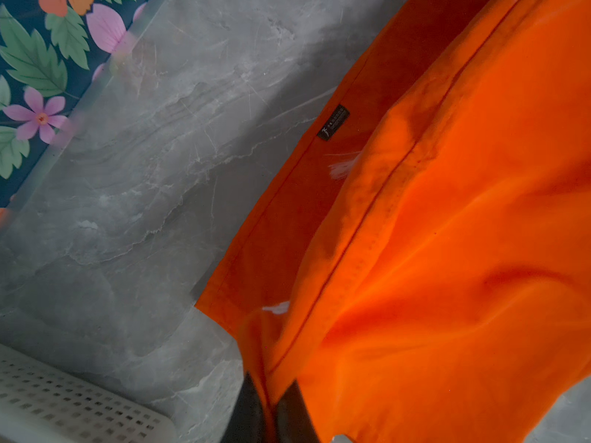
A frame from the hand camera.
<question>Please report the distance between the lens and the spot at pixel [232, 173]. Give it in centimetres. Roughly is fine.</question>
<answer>Around 26 cm.</answer>
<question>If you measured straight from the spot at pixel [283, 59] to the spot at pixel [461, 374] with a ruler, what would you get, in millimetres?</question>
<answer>Around 310 mm.</answer>
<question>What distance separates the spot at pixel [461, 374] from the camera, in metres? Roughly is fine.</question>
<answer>Around 0.19 m.</answer>
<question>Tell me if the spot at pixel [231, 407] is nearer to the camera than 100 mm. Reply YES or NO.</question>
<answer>NO.</answer>
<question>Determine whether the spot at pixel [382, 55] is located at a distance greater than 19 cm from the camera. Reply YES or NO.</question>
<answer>YES.</answer>
